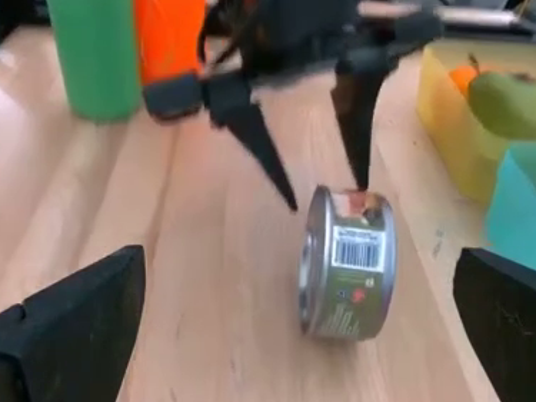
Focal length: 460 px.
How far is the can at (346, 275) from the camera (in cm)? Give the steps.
Real span ≈ 7.6 cm
Endpoints: (339, 338), (356, 190)
Span in pixels = √((356 - 339)² + (338 - 190)²) = 149 px
Distance from the camera = focal length × real span / span in pixels = 460 × 7.6 / 149 = 23.5 cm
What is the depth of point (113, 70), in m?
0.414
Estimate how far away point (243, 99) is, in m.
0.265
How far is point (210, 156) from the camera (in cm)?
40.7
